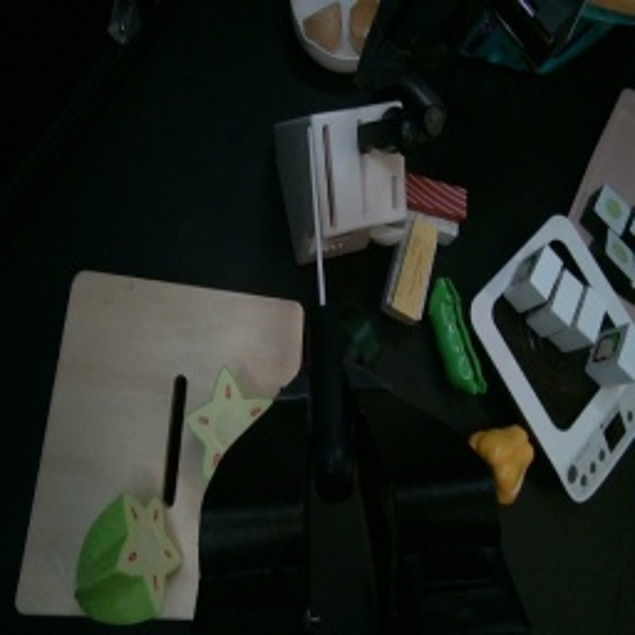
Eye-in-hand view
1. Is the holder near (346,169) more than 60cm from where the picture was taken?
no
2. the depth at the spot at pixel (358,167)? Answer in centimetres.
around 26.6cm
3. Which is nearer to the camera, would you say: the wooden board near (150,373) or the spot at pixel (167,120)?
the wooden board near (150,373)
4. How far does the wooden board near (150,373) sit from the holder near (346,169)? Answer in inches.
around 6.2in
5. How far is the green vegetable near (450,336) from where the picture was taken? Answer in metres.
around 0.349m
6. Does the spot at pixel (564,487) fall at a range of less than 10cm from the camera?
no
